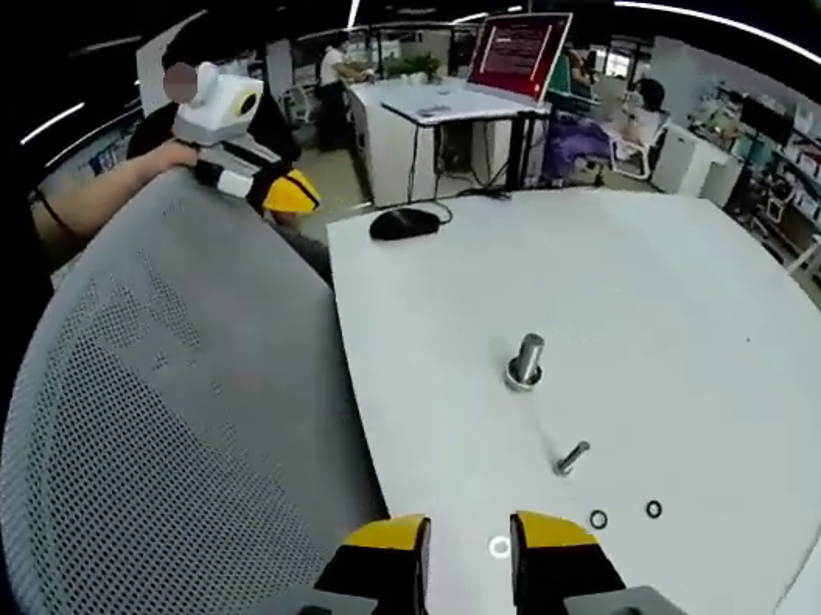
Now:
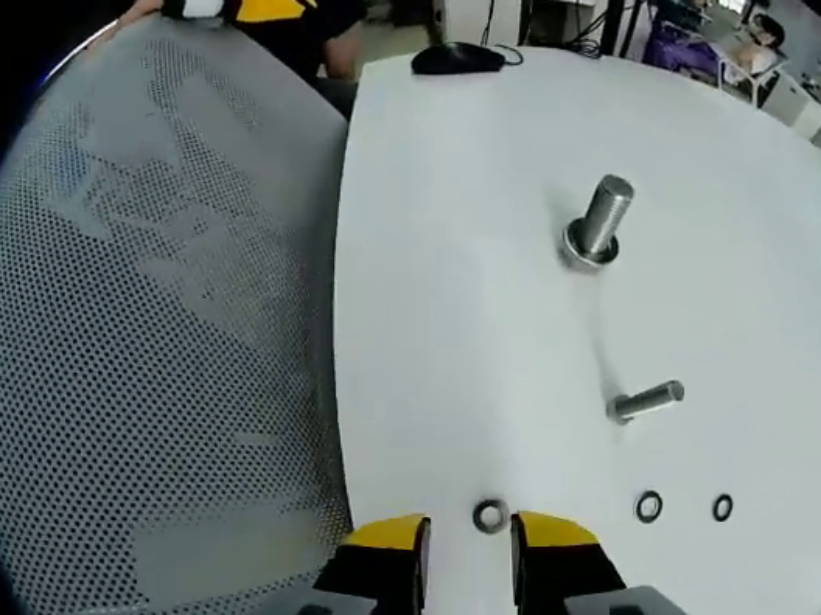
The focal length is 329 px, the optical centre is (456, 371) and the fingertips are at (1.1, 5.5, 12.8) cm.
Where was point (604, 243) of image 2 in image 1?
[532, 371]
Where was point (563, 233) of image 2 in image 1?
[505, 369]
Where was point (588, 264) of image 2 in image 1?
[523, 387]
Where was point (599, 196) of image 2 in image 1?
[524, 346]
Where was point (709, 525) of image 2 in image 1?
[649, 522]
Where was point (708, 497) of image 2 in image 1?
[641, 505]
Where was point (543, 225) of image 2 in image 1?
[487, 361]
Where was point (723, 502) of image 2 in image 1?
[653, 505]
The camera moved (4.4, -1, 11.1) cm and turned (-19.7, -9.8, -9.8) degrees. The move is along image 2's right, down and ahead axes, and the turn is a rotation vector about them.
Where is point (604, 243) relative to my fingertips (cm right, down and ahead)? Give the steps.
In image 1: (532, 371)
Lens distortion: too large to triangulate
Depth ≈ 16.7 cm
Right of the camera ≈ 8.6 cm
Down from the camera ≈ -7.5 cm
From the fingertips = (right, down, depth) - fingertips = (8.6, -7.5, 16.7) - (1.1, 5.5, 12.8) = (7.5, -13.0, 3.9) cm
Is that point where the fingertips would close? no
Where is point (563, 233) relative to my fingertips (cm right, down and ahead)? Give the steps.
In image 1: (505, 369)
Lens distortion: too large to triangulate
Depth ≈ 18.2 cm
Right of the camera ≈ 6.6 cm
Down from the camera ≈ -8.5 cm
From the fingertips = (right, down, depth) - fingertips = (6.6, -8.5, 18.2) - (1.1, 5.5, 12.8) = (5.5, -14.0, 5.4) cm
Is that point where the fingertips would close? no
